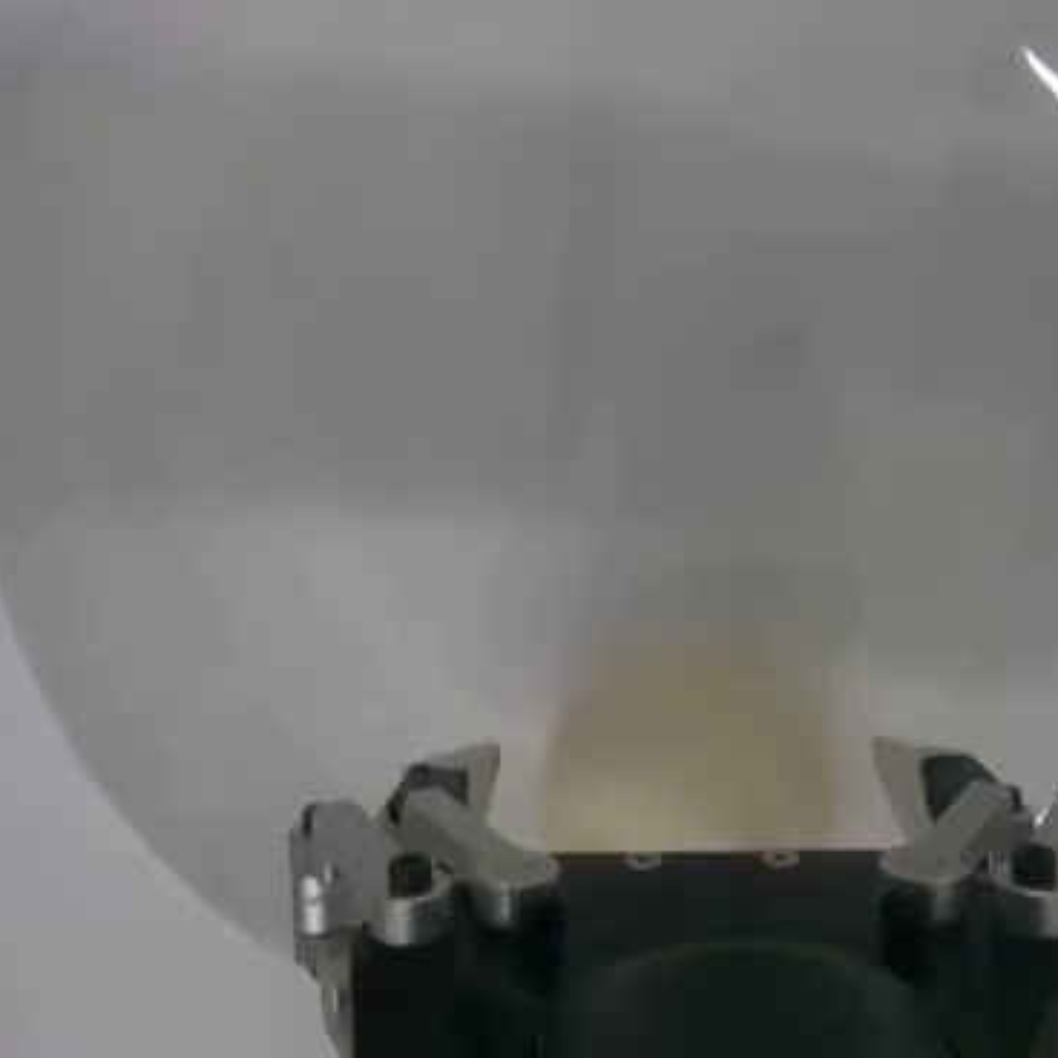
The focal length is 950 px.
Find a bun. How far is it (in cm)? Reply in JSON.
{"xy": [697, 743], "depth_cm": 25.5}
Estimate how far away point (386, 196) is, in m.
0.230
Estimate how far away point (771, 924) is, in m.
0.146
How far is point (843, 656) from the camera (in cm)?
26.1
